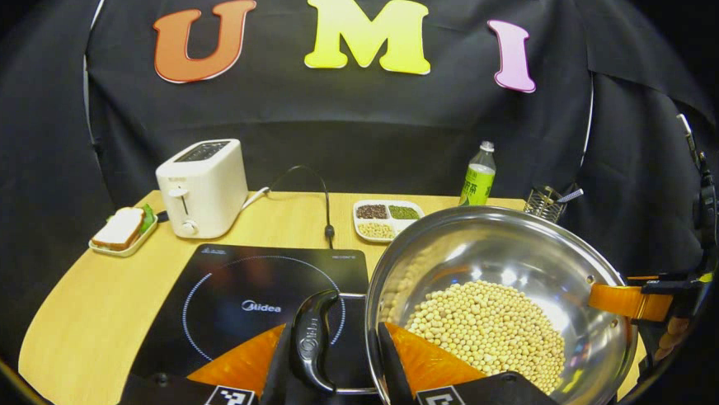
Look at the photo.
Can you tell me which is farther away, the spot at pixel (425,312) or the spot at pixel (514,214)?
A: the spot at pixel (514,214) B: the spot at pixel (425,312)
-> A
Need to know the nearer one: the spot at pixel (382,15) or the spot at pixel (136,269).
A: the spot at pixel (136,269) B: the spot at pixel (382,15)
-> A
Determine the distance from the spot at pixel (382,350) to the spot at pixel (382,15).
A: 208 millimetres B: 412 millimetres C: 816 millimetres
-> C
